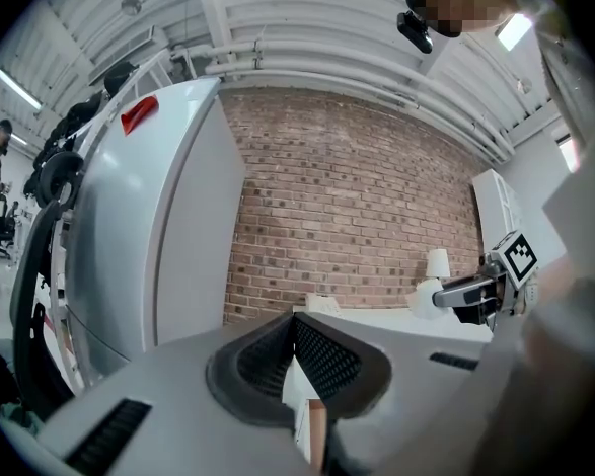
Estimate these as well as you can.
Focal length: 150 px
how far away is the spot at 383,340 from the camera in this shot 2.1 inches from the camera.
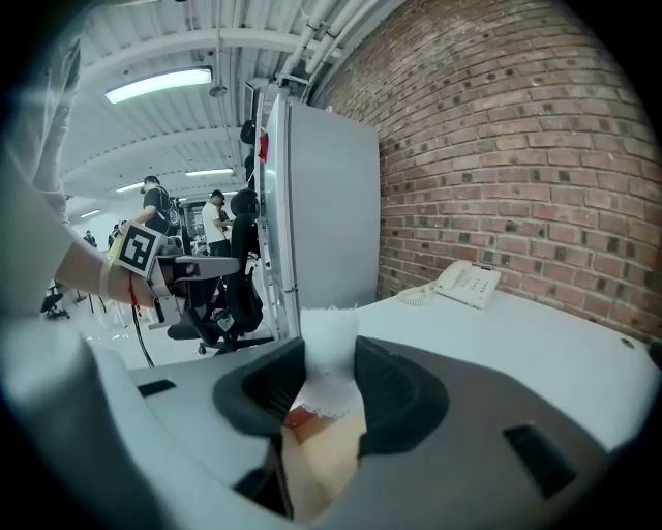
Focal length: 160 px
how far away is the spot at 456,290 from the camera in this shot 14.7 inches from the camera.
